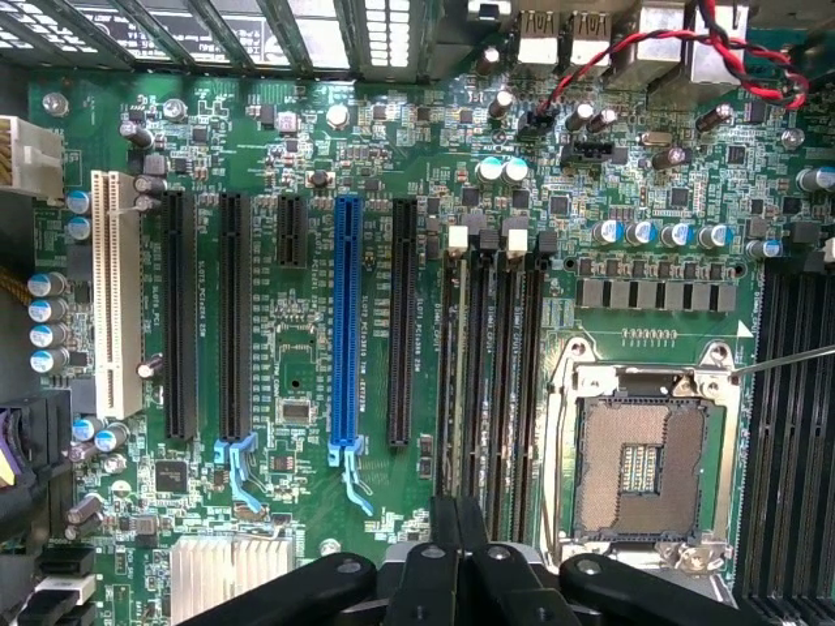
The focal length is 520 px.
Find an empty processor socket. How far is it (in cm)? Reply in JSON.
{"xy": [643, 470], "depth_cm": 20.5}
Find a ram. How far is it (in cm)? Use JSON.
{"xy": [452, 372], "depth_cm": 19.9}
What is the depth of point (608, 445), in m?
0.203
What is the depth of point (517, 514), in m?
0.204
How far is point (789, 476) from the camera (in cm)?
20.7
